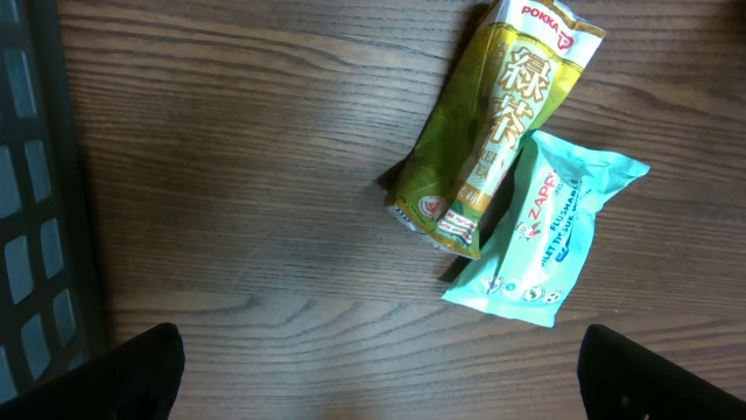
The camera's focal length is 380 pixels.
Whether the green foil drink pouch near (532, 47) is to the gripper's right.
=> yes
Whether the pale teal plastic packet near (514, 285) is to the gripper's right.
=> yes
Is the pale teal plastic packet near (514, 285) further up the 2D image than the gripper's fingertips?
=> yes
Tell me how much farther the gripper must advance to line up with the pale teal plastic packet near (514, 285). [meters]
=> approximately 0.118 m
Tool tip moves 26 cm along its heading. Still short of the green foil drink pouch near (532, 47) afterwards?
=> no
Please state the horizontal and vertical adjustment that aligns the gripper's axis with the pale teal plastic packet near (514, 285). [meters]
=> 0.087 m right, then 0.071 m down
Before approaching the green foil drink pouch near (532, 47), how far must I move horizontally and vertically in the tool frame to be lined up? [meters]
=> 0.073 m right, then 0.064 m up
